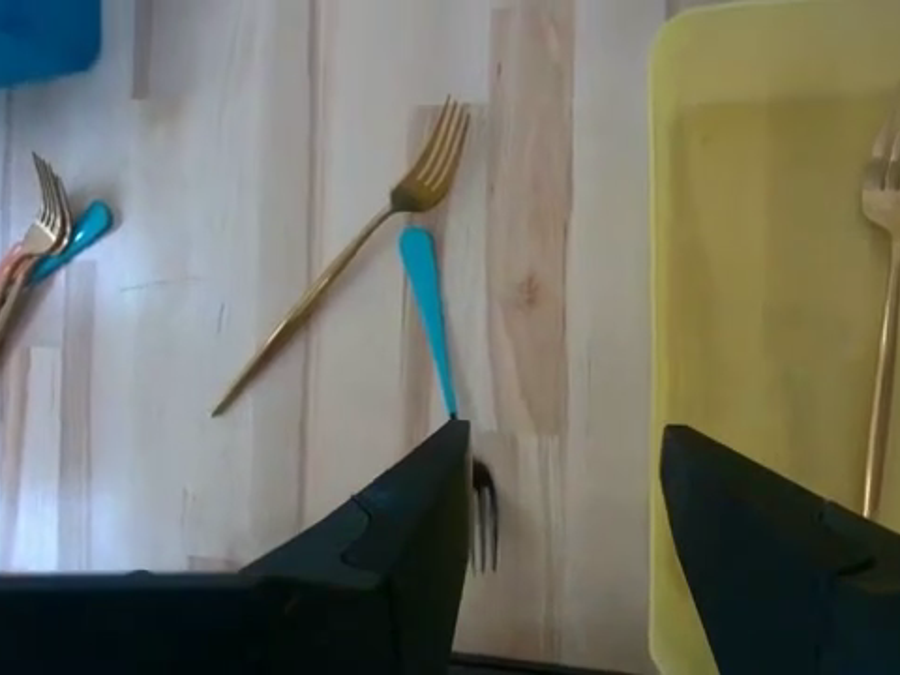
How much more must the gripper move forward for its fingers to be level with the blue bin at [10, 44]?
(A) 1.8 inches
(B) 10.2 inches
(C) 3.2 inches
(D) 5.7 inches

(B)

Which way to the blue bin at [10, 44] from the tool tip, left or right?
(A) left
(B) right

(A)

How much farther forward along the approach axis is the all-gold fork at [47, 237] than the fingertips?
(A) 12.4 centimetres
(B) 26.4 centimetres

(B)

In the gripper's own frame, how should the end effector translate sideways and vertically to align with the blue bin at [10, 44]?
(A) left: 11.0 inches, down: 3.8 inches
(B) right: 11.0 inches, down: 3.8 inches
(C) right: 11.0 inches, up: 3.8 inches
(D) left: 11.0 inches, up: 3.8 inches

(D)

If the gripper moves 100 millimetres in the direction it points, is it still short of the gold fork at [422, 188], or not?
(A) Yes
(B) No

(A)

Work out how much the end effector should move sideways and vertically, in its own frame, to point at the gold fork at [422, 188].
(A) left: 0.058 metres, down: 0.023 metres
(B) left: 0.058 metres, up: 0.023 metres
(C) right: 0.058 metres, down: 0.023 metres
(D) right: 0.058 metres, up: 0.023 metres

(B)

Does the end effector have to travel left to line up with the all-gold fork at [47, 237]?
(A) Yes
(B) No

(A)

